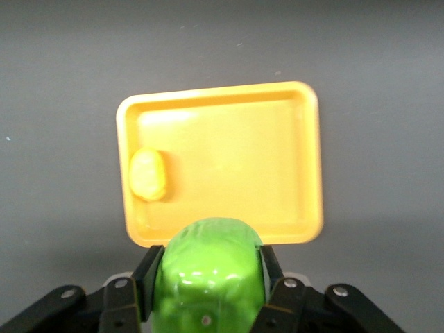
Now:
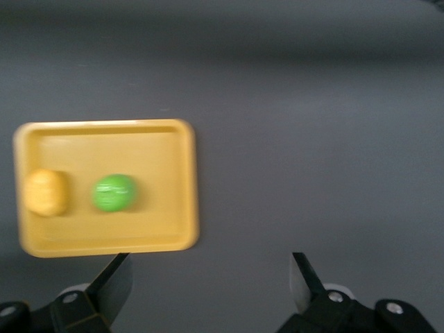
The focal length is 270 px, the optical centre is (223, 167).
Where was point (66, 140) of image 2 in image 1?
[167, 115]
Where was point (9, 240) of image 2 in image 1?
[112, 227]
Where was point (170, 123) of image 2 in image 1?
[287, 86]
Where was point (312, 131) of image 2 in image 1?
out of view
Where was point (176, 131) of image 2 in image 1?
[294, 97]
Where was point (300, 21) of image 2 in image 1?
out of view
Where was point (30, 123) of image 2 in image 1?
[131, 96]
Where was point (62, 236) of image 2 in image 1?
[164, 223]
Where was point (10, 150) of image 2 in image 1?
[111, 128]
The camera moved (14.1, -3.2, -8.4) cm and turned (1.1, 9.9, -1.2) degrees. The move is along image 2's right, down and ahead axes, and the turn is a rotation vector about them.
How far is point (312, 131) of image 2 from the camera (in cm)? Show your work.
Same point in image 1: out of view, so can't triangulate
Depth ≈ 58.2 cm
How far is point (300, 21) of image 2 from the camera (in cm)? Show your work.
Same point in image 1: out of view, so can't triangulate
Depth ≈ 56.8 cm
